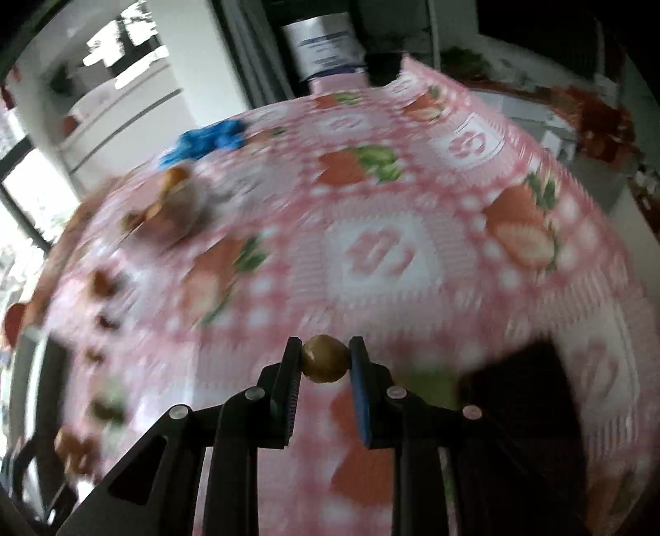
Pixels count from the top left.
> I want to know how far the small yellow-brown fruit near (325, 358) is from the camera. Answer in cm. Number only.
10.3
> Has the spot at (334, 476) got more than 20 centimetres of space between it and the camera?
No
> Give the 3D distance separating the small yellow-brown fruit near (325, 358) and the tablecloth near (413, 256). Answer in cm. Number only.
10.5
> Find the real distance, not the image one, between the spot at (504, 442) and the spot at (223, 99). Answer in cm. Number only.
136.7
> distance camera the spot at (456, 187)
Answer in cm. Number only.
19.9
> I want to know how far the spot at (342, 106) is from the spot at (456, 187). Answer in cm. Number only.
28.0
